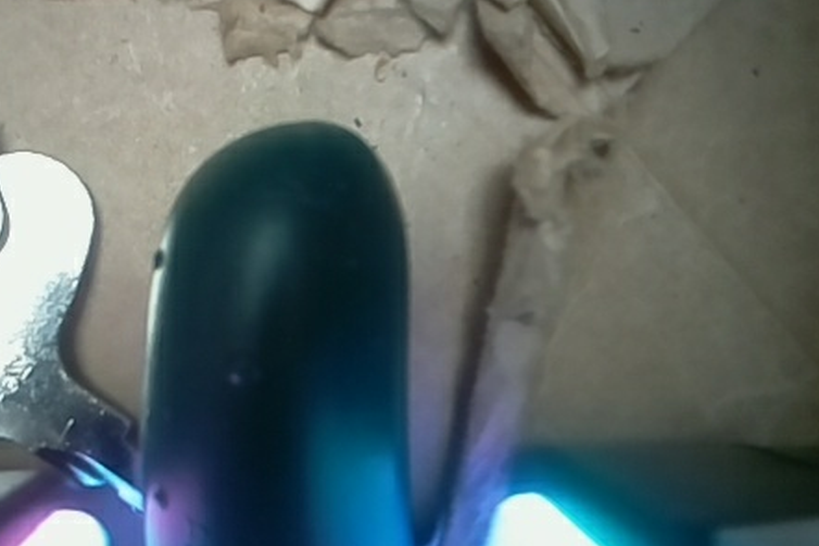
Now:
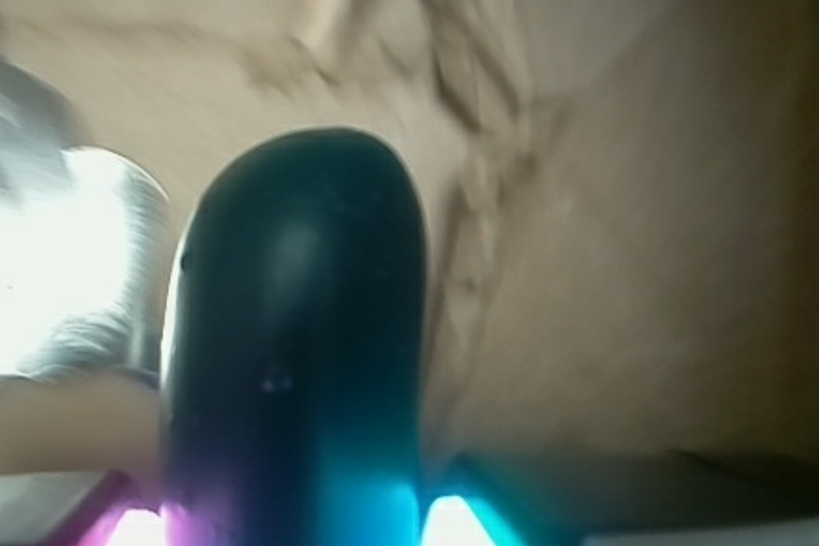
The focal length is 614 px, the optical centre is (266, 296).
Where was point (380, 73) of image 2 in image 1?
[402, 39]
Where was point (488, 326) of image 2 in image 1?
[551, 368]
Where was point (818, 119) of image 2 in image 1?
out of view
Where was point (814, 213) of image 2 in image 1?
out of view
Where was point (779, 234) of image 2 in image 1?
out of view
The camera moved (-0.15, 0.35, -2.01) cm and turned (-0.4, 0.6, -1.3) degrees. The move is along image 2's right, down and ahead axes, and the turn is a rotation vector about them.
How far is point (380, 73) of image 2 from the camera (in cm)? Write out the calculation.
Match in image 1: (402, 39)
Lens distortion: small
Corrected for the turn = (402, 39) rotated by (0.4, -0.6, 1.3) degrees = (402, 38)
Shift in y = 38 - 73 = -35 px
Pixels from centre = 38 - 296 = -258 px
Depth = (focal length * move down - pixels from centre * move ahead) / shift = (614 * 0.35 - (-258) * (-2.01)) / (-35) = (214.9 - 518.58) / (-35) = -303.68 / (-35) = 8.7 cm
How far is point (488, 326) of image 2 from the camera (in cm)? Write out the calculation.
Match in image 1: (551, 368)
Lens distortion: small
Corrected for the turn = (551, 368) rotated by (0.4, -0.6, 1.3) degrees = (541, 370)
Shift in x = 541 - 488 = 53 px
Pixels from centre = 541 - 266 = 275 px
Depth = (focal length * move right - pixels from centre * move ahead) / shift = (614 * (-0.15) - 275 * (-2.01)) / 53 = (-92.1 - (-552.75)) / 53 = 460.65 / 53 = 8.7 cm
